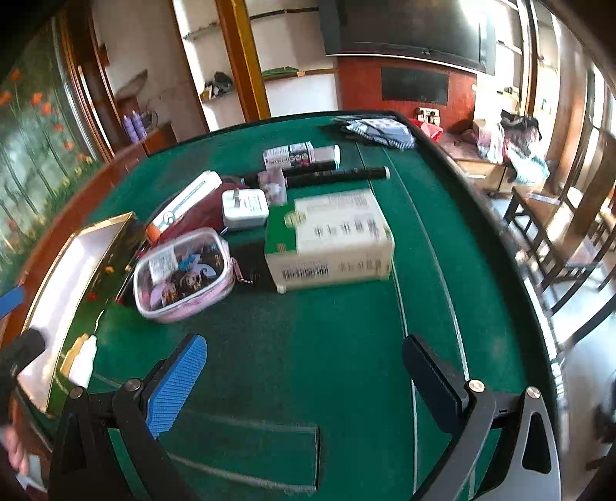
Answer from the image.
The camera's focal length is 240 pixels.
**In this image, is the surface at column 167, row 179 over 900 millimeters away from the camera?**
no

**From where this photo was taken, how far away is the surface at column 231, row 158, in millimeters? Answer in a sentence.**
The distance between the lens and the surface at column 231, row 158 is 433 millimeters.

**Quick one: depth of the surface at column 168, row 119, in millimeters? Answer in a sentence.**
Relative to the camera, the surface at column 168, row 119 sits at a depth of 1346 millimeters.

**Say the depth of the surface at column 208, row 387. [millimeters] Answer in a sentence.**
The surface at column 208, row 387 is at a depth of 160 millimeters.

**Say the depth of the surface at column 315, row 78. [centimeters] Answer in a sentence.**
In this image, the depth of the surface at column 315, row 78 is roughly 118.2 centimeters.

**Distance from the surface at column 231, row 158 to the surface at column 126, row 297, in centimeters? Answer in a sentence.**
A string stretched from the surface at column 126, row 297 to the surface at column 231, row 158 would measure 33.9 centimeters.

